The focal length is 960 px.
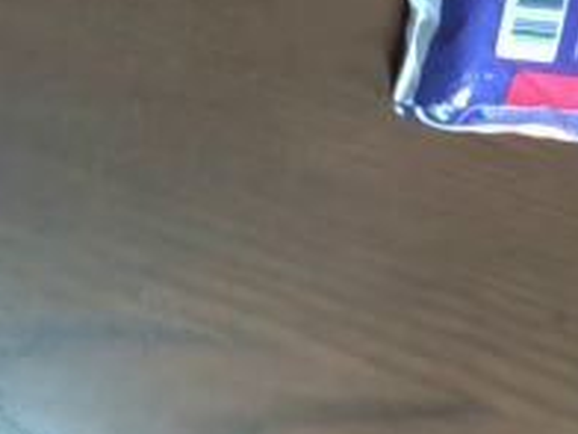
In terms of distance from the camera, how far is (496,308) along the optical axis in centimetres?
41.1

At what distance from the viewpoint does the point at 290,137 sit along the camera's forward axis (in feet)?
1.23

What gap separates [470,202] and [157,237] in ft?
0.40

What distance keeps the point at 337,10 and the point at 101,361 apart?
0.16 m

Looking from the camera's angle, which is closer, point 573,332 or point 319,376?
point 319,376

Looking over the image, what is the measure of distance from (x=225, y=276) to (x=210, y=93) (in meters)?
0.07

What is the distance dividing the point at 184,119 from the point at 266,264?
0.06 m

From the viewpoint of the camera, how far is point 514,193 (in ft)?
1.33

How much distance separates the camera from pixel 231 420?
384 millimetres

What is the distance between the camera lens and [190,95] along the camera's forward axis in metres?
0.36

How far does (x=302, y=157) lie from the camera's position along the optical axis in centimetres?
37.7

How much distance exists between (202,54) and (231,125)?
28 millimetres

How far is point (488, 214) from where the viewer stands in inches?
15.88

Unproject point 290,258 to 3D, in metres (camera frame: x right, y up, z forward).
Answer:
(-0.001, -0.016, 0.381)

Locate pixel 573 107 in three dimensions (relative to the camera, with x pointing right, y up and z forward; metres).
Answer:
(0.086, 0.033, 0.338)

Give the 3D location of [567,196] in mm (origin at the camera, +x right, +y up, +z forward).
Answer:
(104, 6, 413)

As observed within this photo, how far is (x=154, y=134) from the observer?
358 mm

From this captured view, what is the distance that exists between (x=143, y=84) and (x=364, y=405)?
15.7 cm

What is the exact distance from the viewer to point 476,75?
330 millimetres
